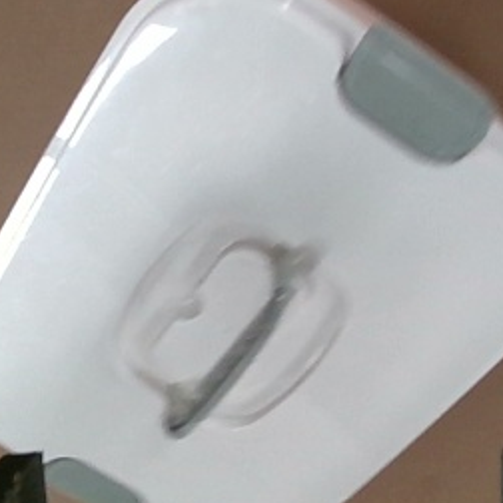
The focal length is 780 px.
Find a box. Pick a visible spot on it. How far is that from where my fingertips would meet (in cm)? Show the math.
Where the fingertips would meet: pixel (275, 464), depth ≈ 16.4 cm
Box: pixel (340, 200), depth ≈ 35.2 cm
Ahead = object depth − fingertip depth = 35.2 − 16.4 = 18.8 cm
Right of the fingertips ≈ 1.7 cm
Down from the fingertips ≈ -5.2 cm
Total distance = √(ahead² + right² + down²) = √(18.8² + 1.7² + (-5.2)²) = 19.6 cm
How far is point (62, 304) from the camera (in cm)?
39.9
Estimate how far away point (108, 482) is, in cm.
45.1
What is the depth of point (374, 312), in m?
0.379
